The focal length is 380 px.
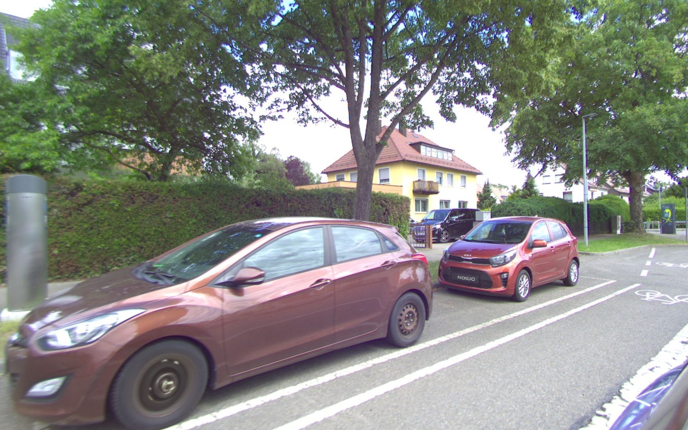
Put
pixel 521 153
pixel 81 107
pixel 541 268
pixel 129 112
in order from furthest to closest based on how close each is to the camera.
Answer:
pixel 521 153, pixel 81 107, pixel 129 112, pixel 541 268

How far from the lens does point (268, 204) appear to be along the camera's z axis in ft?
33.8

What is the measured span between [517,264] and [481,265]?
58 cm

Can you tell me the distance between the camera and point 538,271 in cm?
707

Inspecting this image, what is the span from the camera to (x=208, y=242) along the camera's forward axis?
4.20 metres

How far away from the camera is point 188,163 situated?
11.3 metres

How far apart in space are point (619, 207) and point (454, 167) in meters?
15.0

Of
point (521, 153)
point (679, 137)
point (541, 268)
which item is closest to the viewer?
point (541, 268)

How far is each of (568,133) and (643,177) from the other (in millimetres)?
6002

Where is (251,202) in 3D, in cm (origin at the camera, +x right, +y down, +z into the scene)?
(-251, -34, 1023)

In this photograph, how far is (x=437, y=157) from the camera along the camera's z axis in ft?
133

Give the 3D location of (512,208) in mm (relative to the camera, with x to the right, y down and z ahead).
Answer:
(9481, -339, 21204)

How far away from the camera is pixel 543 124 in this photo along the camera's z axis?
72.4ft

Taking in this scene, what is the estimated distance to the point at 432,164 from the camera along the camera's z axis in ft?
123

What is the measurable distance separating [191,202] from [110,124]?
111 inches

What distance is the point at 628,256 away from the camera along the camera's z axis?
46.5 ft

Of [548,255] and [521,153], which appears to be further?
[521,153]

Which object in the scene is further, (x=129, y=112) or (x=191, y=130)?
(x=191, y=130)

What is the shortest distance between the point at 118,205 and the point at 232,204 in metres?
2.53

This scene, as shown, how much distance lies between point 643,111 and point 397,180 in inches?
787

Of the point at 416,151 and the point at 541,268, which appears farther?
the point at 416,151

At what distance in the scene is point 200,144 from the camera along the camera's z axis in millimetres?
10297

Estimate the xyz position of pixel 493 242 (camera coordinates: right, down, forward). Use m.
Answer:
(2.82, 0.50, 7.09)
